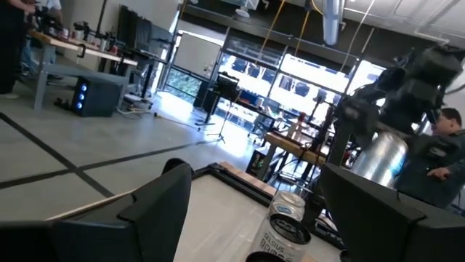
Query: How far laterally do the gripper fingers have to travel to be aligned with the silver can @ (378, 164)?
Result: Probably 211mm right.
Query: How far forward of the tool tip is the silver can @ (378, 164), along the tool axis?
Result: The silver can @ (378, 164) is 228mm ahead.
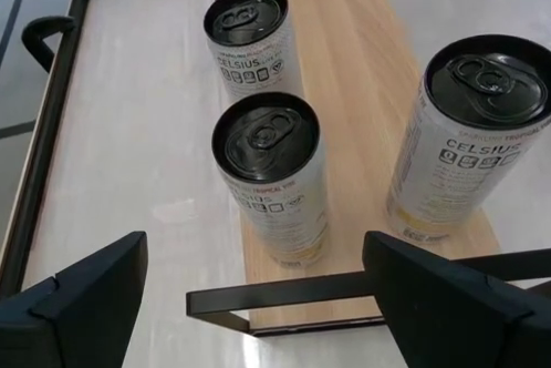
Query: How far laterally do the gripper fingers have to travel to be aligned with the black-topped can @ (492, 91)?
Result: Probably 112mm right.
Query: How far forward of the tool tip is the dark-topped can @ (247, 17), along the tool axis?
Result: The dark-topped can @ (247, 17) is 145mm ahead.
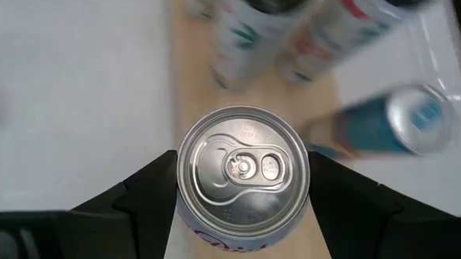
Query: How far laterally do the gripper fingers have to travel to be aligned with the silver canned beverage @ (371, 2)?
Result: Probably 89mm right.
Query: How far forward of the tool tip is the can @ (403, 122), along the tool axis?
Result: The can @ (403, 122) is 66mm ahead.
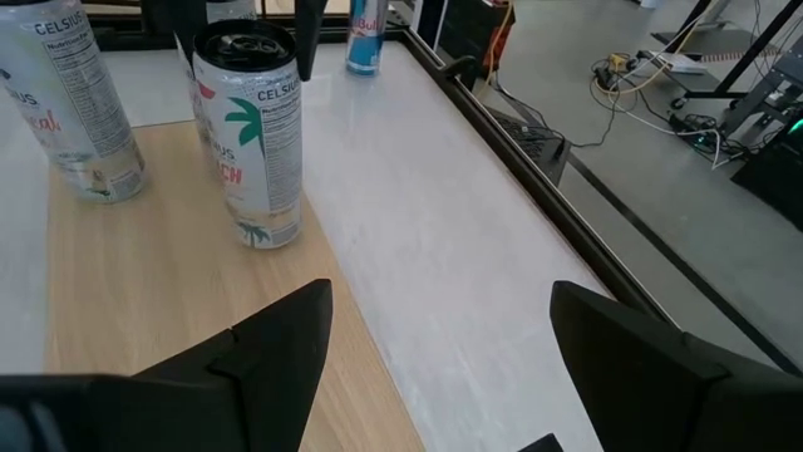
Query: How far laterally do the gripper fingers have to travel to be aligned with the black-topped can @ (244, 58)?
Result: Probably 102mm left.
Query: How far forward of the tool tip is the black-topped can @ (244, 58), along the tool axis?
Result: The black-topped can @ (244, 58) is 143mm ahead.
